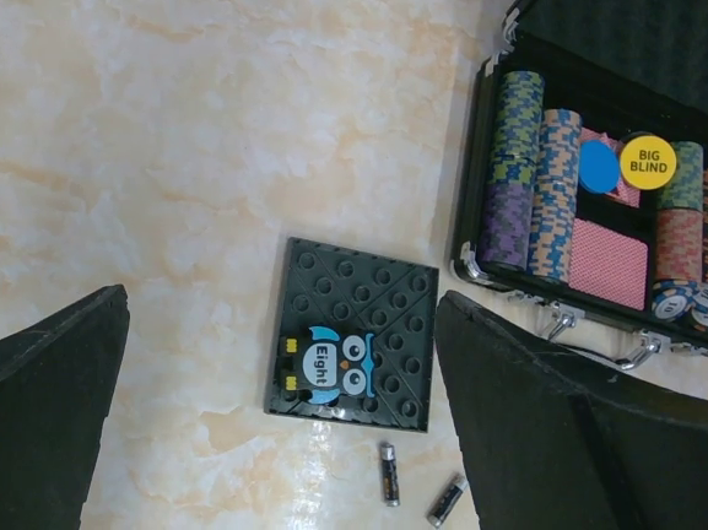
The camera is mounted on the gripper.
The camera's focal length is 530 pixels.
1. Compared to the plain blue disc at 600,167, is the blue-and-white owl more to the left or to the right in this photo?
left
2. relative to the blue-and-white owl, is the plain blue disc at 600,167 down or up in the photo
up
3. Going from the yellow disc at 647,162 to the plain blue disc at 600,167, what are the camera-frame left/right, up/down and forward/back distances? [millimeters]
49 to the left, 6 down and 7 back
4. Based on the image, is the yellow disc at 647,162 less than 30 millimetres across?
no
